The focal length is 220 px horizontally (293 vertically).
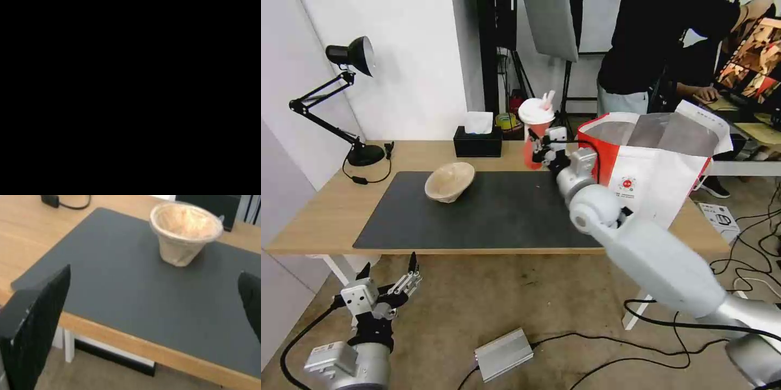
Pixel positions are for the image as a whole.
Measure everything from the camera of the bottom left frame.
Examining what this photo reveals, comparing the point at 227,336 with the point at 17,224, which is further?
the point at 17,224

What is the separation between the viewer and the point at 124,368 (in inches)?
52.25

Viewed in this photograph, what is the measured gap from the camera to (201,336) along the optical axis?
1.067 feet

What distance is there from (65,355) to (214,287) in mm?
1075

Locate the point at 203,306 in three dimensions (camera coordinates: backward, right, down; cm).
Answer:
(-37.7, 12.6, 1.8)

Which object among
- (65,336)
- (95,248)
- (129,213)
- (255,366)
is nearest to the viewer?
(255,366)

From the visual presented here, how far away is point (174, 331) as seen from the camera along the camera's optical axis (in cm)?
32.6

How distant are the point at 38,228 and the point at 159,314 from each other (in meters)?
0.323

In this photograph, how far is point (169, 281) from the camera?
416 millimetres

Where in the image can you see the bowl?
(184, 232)

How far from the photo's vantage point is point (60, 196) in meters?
0.675

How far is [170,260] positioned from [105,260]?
13.4 centimetres

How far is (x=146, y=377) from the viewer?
1.305m

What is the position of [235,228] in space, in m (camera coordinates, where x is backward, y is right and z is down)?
(-0.737, 0.363, -0.168)

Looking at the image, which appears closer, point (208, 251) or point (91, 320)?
point (91, 320)

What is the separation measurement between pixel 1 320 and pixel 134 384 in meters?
1.238

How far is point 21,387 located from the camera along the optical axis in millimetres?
86

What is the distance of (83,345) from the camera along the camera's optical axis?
4.457 ft
